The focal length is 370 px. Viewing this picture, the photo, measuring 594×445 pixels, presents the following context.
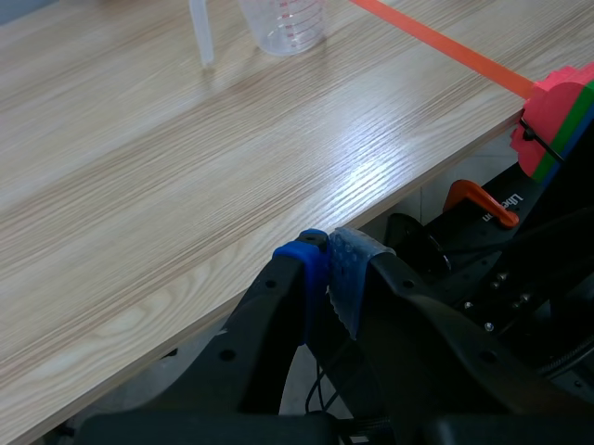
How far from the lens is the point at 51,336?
25.0 centimetres

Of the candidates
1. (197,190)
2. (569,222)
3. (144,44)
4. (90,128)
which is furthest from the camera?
(144,44)

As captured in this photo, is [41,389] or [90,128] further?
[90,128]

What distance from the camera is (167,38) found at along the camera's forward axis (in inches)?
17.15

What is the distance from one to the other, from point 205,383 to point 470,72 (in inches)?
13.61

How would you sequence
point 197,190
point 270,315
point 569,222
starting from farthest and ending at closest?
1. point 197,190
2. point 569,222
3. point 270,315

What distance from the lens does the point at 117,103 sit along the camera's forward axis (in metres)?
0.38

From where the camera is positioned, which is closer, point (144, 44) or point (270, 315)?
point (270, 315)

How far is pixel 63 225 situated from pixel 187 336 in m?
0.16

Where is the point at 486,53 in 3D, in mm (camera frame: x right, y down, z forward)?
(169, -160, 327)

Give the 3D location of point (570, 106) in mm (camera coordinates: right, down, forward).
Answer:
(186, -85, 248)

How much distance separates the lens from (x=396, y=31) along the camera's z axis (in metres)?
0.36

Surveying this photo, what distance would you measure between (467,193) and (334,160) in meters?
0.29

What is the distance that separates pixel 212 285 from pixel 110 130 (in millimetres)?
217

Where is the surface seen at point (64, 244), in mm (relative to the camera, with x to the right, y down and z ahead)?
(-190, 12, 292)

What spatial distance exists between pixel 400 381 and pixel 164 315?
19.7 cm

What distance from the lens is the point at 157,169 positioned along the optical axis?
319mm

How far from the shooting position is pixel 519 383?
60mm

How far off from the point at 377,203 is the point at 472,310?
236 millimetres

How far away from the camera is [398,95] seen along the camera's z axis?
317 mm

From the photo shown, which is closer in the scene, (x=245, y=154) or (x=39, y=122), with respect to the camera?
(x=245, y=154)

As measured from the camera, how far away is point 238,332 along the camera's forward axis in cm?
7.3

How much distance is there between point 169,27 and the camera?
0.45 metres
